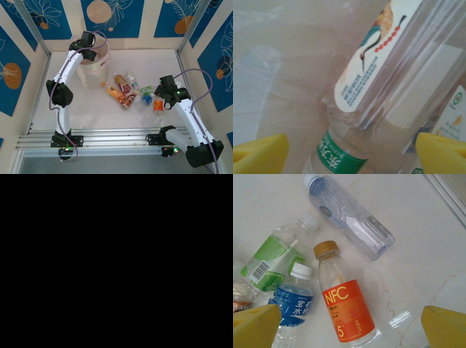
Depth-wise, of the metal frame post near x=448, y=192 and the orange-labelled NFC bottle near x=346, y=310, the nearer is the orange-labelled NFC bottle.
The blue-labelled bottle near x=293, y=302 appears at a camera distance of 19.8 cm.
Measured point to point, the metal frame post near x=448, y=192 and the orange-labelled NFC bottle near x=346, y=310 are 28.4 cm apart.
The point at x=273, y=322 is at a depth of 8.6 cm.
Comparing the point at x=257, y=295 with the point at x=311, y=315, the nearer to the camera is the point at x=257, y=295.
The straight-line distance between the point at x=257, y=295 and the blue-labelled bottle near x=293, y=302 is 6.1 cm.
